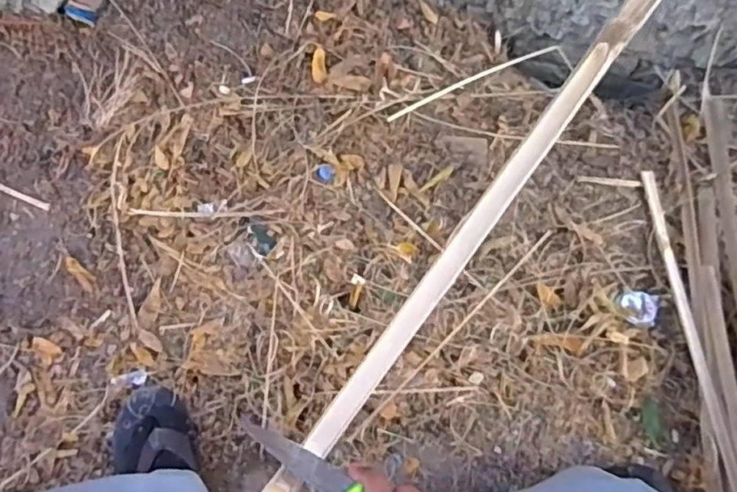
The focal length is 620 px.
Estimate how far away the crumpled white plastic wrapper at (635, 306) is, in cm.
85.6
